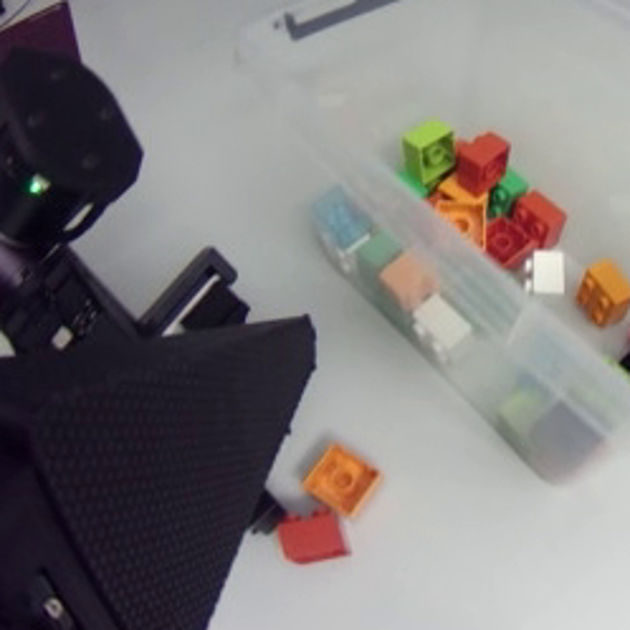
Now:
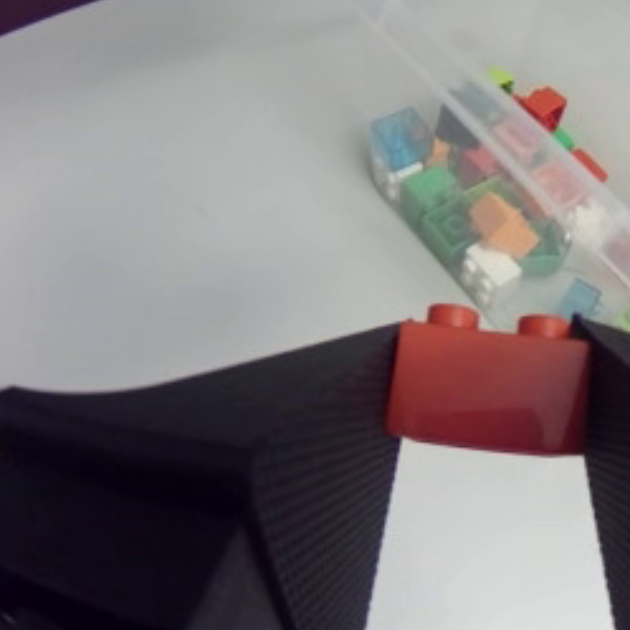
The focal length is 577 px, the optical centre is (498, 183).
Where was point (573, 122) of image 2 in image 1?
[522, 163]
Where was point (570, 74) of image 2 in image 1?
[515, 113]
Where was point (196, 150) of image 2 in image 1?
[154, 242]
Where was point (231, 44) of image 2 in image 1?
[181, 124]
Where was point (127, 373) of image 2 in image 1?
hidden
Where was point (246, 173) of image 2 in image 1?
hidden
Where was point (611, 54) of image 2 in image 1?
[552, 87]
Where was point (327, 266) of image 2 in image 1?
hidden
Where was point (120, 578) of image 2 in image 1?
on the gripper
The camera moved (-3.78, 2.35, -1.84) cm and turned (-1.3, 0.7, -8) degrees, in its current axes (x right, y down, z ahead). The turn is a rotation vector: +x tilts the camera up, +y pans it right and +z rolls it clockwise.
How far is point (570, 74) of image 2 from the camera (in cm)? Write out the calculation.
Same point in image 1: (515, 113)
Lens distortion: small
Corrected for the turn = (515, 113) rotated by (1.3, -0.7, 8) degrees = (519, 102)
Disparity in x = 519 - 570 = -51 px
Pixels from centre = 519 - 498 = 21 px
Depth = (focal length × move right - pixels from centre × move ahead) / disparity = (577 × (-3.78) - 21 × (-1.84)) / (-51) = (-2181.06 - (-38.64)) / (-51) = -2142.42 / (-51) = 42.0 cm
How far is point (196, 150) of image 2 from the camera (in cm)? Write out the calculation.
Same point in image 1: (154, 242)
Lens distortion: too large to triangulate
Depth ≈ 39.3 cm
